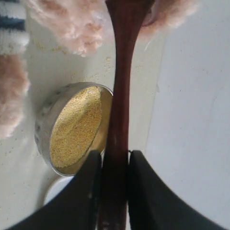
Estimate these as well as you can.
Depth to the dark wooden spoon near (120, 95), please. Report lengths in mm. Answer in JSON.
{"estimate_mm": 110}
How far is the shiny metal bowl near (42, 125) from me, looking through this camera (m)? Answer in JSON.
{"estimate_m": 0.32}
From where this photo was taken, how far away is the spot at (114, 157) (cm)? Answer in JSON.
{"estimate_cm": 10}
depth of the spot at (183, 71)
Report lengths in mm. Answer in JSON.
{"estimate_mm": 582}
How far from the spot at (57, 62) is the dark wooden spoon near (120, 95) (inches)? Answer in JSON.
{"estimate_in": 10}
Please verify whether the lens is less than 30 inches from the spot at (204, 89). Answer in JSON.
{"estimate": true}
